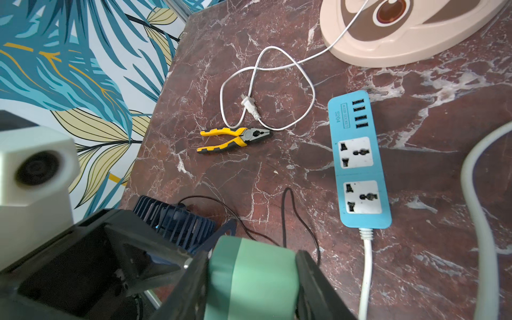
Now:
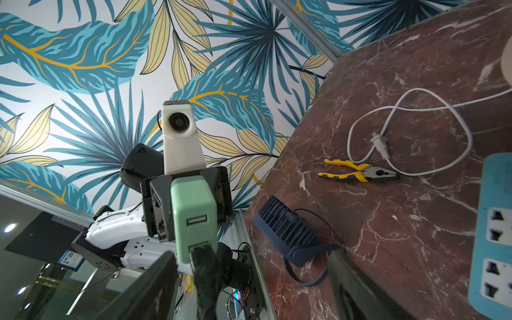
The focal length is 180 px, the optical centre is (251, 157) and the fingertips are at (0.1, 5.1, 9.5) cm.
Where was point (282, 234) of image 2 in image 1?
[170, 240]
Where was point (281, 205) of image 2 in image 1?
[158, 205]
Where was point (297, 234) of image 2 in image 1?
[189, 231]
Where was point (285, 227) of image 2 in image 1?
[172, 230]
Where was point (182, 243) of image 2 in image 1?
out of view
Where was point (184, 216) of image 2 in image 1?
out of view
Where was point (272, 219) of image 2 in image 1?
[151, 225]
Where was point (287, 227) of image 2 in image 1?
[174, 229]
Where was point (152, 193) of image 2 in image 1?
out of view
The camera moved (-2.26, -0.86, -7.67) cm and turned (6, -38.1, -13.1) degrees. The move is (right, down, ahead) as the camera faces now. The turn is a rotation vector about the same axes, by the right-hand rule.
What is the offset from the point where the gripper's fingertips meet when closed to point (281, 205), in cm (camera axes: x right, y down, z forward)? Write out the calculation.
Match in image 1: (158, 205)
Lens distortion: small
Without the rotation = (158, 205) rotated by (-6, 38.1, 13.1) degrees = (274, 212)
Parallax in x = 274 − 281 = -7 px, too small to triangulate
Depth ≈ 34.3 cm
Right of the camera ≈ 5.7 cm
Down from the camera ≈ 8.6 cm
From the fingertips = (right, down, depth) − fingertips = (5.7, 8.6, 34.3) − (0.1, 5.1, 9.5) = (5.6, 3.5, 24.8) cm
Between the fingers? no
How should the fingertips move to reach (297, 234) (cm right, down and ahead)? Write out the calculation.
Match in image 1: (189, 231)
Lens distortion: small, but non-square pixels can throw off triangulation
Depth ≈ 31.8 cm
Right of the camera ≈ 8.1 cm
Down from the camera ≈ 12.7 cm
From the fingertips = (right, down, depth) − fingertips = (8.1, 12.7, 31.8) − (0.1, 5.1, 9.5) = (8.0, 7.6, 22.3) cm
Between the fingers? no
